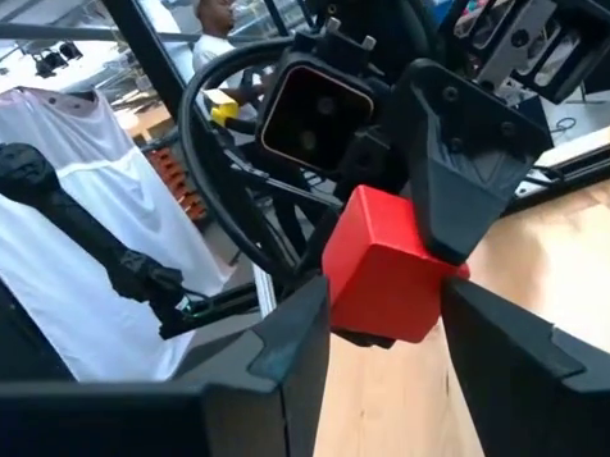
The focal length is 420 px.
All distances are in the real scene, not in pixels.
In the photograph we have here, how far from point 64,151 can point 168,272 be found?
185.9cm

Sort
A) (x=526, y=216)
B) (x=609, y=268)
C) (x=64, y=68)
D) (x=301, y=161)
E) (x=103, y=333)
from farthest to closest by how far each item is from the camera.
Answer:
(x=64, y=68), (x=103, y=333), (x=526, y=216), (x=609, y=268), (x=301, y=161)

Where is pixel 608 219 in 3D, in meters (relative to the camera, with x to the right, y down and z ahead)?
(0.376, -0.011, 0.479)

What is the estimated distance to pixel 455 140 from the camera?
15.1 centimetres

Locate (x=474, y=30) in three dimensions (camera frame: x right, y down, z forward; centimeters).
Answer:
(6.8, -8.0, 16.0)

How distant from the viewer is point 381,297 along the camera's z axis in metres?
0.111

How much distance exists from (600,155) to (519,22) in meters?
0.578

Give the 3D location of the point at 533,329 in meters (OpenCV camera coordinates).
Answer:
(0.040, 0.018, 0.069)

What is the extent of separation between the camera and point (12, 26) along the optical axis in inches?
137.07

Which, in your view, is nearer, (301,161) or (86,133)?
(301,161)

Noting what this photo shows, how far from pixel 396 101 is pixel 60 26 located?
4604 millimetres

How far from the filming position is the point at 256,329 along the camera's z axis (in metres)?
0.074

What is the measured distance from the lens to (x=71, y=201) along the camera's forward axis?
65.3cm

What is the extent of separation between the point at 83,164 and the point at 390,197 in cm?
256.7

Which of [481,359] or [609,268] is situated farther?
[609,268]

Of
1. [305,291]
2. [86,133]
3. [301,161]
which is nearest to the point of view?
[305,291]

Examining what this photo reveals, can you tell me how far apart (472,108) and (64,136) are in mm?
2569

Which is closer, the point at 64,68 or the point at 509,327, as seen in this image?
the point at 509,327

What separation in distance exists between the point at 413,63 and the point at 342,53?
57 mm

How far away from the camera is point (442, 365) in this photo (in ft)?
1.356

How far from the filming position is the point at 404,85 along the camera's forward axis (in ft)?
0.499

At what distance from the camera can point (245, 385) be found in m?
0.056

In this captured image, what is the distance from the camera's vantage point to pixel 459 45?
164 mm
